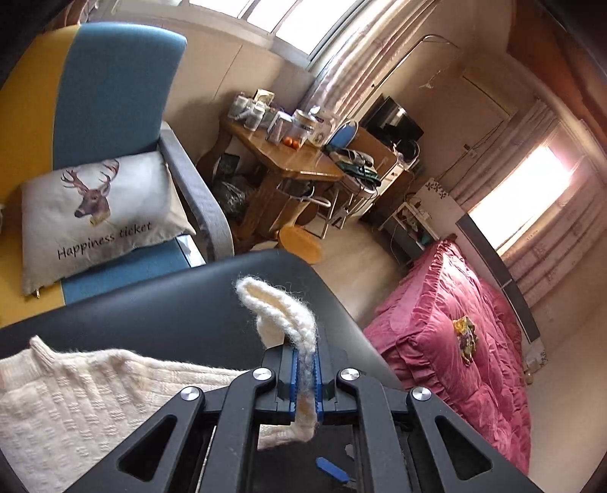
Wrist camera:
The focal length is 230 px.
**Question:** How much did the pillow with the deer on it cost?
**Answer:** The photo doesn't show what the pillow cost, so I can't tell.

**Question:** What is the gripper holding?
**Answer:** Part of a cream knitted garment

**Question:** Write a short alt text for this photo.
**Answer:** A tilted view of a home interior with a gripper in front, a blue and yellow seat, a wooden table and a pink bedspread.

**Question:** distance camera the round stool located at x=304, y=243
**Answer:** Around 117 cm

